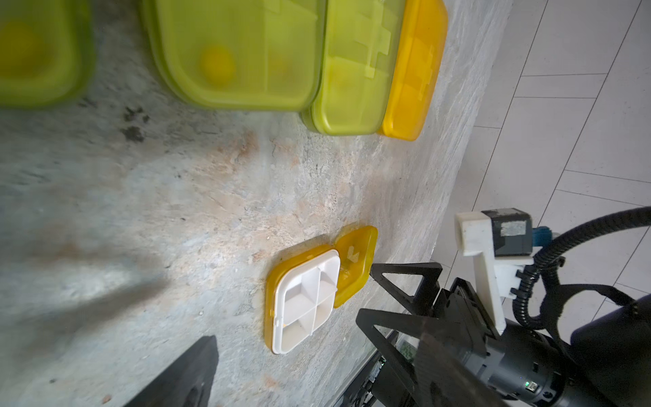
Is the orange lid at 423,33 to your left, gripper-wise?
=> no
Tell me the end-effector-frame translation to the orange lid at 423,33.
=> right by 7.6 cm / up by 12.2 cm / forward by 13.4 cm
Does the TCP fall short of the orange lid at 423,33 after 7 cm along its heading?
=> yes
